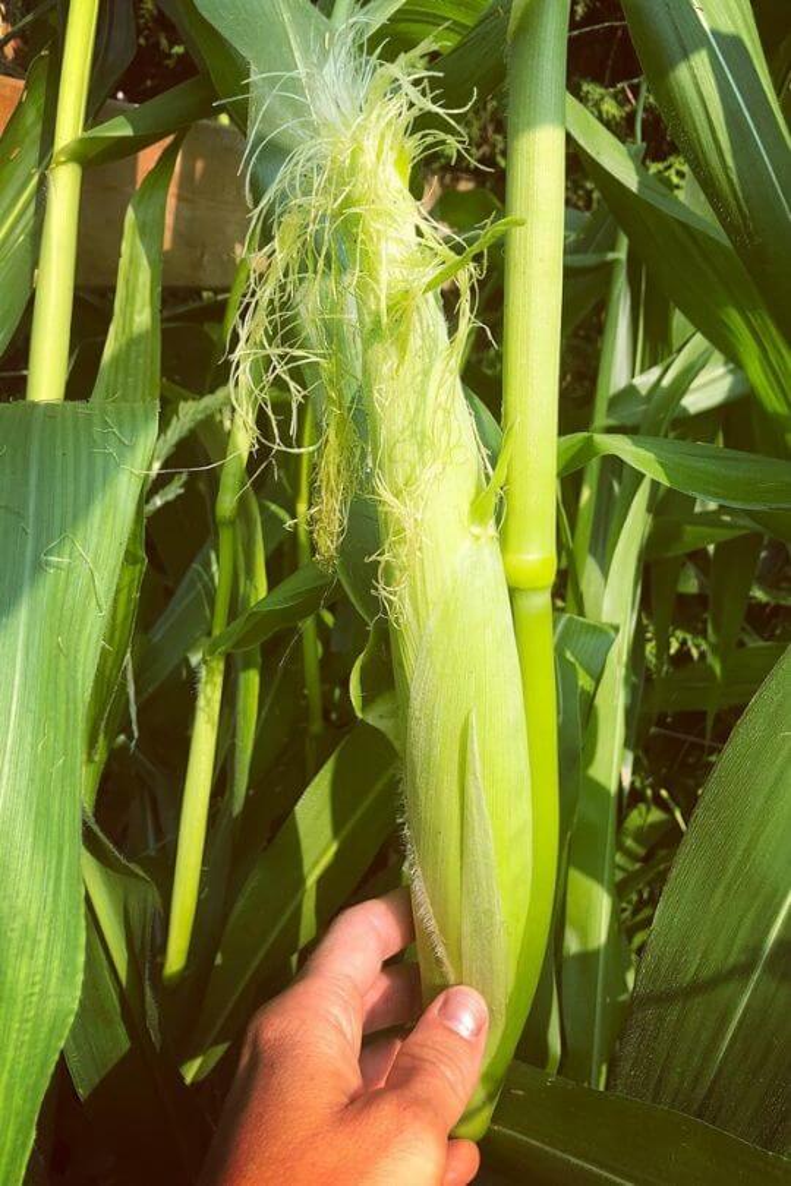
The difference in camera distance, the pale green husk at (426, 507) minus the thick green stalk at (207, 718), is -0.127 m.
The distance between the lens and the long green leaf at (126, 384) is 0.534 m.
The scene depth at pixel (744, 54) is 0.464 m.
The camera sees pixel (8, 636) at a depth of 0.385 m.
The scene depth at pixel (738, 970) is 0.438 m.
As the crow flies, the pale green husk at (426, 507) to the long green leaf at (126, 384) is 0.174 m.
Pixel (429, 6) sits 0.537 m from the camera.
